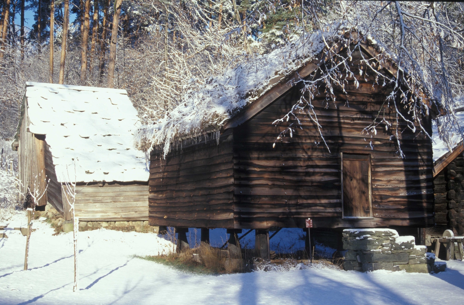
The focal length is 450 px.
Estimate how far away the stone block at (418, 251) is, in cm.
1014.8
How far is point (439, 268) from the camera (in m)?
10.289
